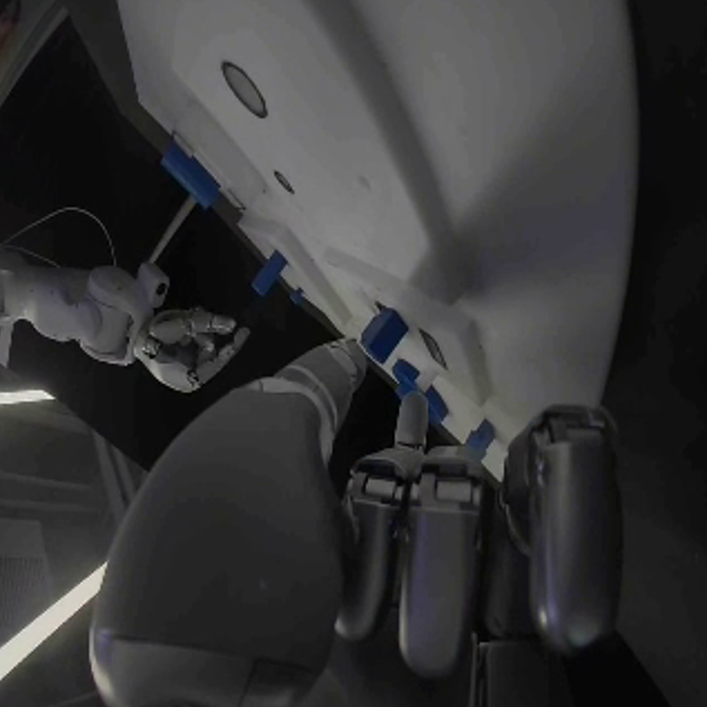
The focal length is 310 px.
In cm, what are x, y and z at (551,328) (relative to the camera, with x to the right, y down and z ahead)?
(5.7, -0.8, 7.8)

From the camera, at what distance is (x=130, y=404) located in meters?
1.076

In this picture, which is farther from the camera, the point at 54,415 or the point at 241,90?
the point at 54,415

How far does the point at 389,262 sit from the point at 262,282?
0.188 metres

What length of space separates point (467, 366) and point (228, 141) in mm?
178

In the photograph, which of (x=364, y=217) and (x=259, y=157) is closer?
(x=364, y=217)

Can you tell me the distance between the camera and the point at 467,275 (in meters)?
0.100

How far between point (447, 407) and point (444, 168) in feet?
0.669

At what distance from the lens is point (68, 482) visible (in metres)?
1.508

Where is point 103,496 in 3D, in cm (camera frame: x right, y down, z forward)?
(-193.7, 82.1, 171.4)

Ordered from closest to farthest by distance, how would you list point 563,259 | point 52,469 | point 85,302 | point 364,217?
1. point 563,259
2. point 364,217
3. point 85,302
4. point 52,469

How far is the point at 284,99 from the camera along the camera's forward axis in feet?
0.267

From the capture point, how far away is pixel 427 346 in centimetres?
15.9

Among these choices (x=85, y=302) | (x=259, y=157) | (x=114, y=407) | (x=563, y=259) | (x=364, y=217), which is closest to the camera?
(x=563, y=259)

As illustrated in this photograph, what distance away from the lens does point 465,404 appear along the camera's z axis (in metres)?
0.206

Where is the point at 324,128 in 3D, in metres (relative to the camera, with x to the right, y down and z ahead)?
(-0.007, -0.053, 0.080)

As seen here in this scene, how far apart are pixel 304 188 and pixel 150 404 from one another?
1315mm

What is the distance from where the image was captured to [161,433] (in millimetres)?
1165

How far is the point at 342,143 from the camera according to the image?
3.18 inches

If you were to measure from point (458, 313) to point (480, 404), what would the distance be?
1.88 inches

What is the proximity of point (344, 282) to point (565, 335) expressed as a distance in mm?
142

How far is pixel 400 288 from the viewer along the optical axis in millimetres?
144

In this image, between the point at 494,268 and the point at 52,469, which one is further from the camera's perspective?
the point at 52,469
